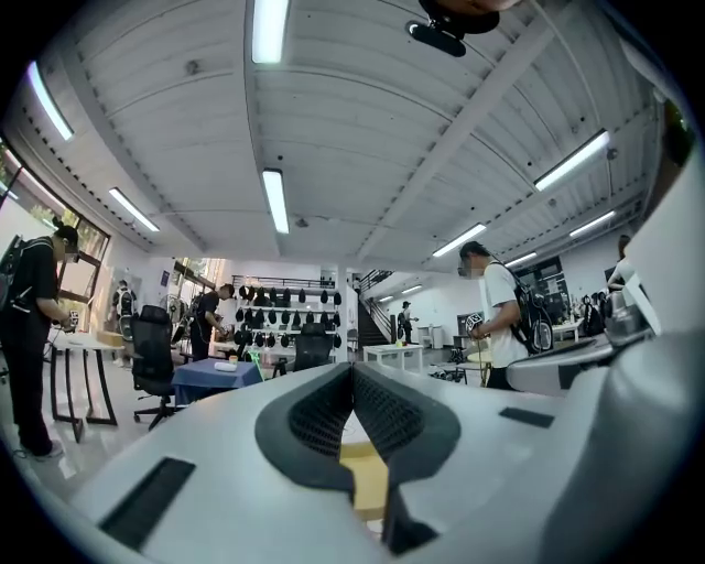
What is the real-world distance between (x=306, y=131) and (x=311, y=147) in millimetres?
192

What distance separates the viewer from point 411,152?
159.3 centimetres

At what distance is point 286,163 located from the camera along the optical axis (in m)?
1.69

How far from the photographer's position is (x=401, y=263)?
469.0cm

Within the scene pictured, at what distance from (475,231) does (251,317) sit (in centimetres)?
424.2

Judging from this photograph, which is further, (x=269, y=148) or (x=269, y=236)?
(x=269, y=236)

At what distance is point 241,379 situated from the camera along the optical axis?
3.643ft

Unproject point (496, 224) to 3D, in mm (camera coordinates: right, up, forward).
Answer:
(2950, 1198, 2676)

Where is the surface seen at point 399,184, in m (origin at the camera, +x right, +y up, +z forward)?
(0.666, 1.380, 2.096)

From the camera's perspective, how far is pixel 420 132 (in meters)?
1.34

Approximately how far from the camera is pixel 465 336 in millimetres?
3937

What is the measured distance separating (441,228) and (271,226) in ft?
11.06

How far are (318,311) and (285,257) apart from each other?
5.750ft

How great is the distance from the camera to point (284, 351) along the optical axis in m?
2.71

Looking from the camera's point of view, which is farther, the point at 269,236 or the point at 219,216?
the point at 269,236

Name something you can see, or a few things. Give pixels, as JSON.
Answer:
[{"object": "container", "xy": [367, 480]}]

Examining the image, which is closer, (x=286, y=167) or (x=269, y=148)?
(x=269, y=148)

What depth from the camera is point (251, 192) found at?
2.04m
